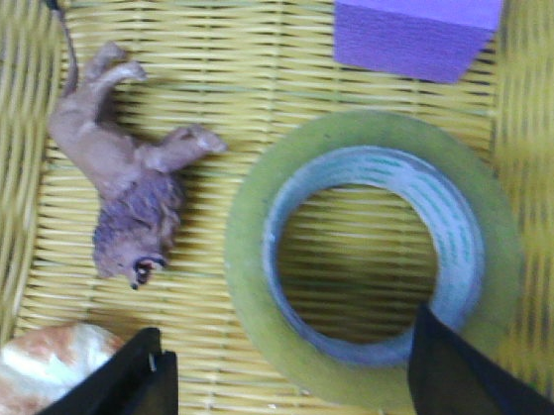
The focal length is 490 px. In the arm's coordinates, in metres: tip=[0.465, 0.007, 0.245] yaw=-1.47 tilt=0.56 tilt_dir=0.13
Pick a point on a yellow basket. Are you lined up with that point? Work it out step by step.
Yellow basket: at (245, 68)
Where the gripper would land: (294, 347)
Error right in the image ~ -0.022 m
Error up in the image ~ 0.137 m
Image right, in the arm's axes = (cos(yaw), sin(yaw)) = (cos(-1.47), sin(-1.47)) = (0.101, -0.995)
Image up, in the arm's axes = (-sin(yaw), cos(yaw)) = (0.995, 0.101)
Move = error right * image right + error up * image up = -0.022 * (0.101, -0.995) + 0.137 * (0.995, 0.101) = (0.134, 0.036) m
Goal = tip + move = (0.465, 0.007) + (0.134, 0.036) = (0.599, 0.043) m
Distance to move = sqrt(0.134**2 + 0.036**2) = 0.139 m
Lined up (within 0.02 m)? 0.139 >= 0.02, so no
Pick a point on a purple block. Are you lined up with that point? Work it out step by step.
Purple block: at (429, 40)
Where the gripper would land: (294, 347)
Error right in the image ~ 0.059 m
Error up in the image ~ 0.123 m
Image right, in the arm's axes = (cos(yaw), sin(yaw)) = (cos(-1.47), sin(-1.47)) = (0.101, -0.995)
Image up, in the arm's axes = (-sin(yaw), cos(yaw)) = (0.995, 0.101)
Move = error right * image right + error up * image up = 0.059 * (0.101, -0.995) + 0.123 * (0.995, 0.101) = (0.128, -0.046) m
Goal = tip + move = (0.465, 0.007) + (0.128, -0.046) = (0.593, -0.039) m
Distance to move = sqrt(0.128**2 + (-0.046)**2) = 0.136 m
Lined up (within 0.02 m)? 0.136 >= 0.02, so no
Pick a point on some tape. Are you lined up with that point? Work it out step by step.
Tape: at (398, 154)
Where the gripper would land: (294, 347)
Error right in the image ~ 0.043 m
Error up in the image ~ 0.073 m
Image right, in the arm's axes = (cos(yaw), sin(yaw)) = (cos(-1.47), sin(-1.47)) = (0.101, -0.995)
Image up, in the arm's axes = (-sin(yaw), cos(yaw)) = (0.995, 0.101)
Move = error right * image right + error up * image up = 0.043 * (0.101, -0.995) + 0.073 * (0.995, 0.101) = (0.077, -0.035) m
Goal = tip + move = (0.465, 0.007) + (0.077, -0.035) = (0.542, -0.028) m
Distance to move = sqrt(0.077**2 + (-0.035)**2) = 0.085 m
Lined up (within 0.02 m)? 0.085 >= 0.02, so no
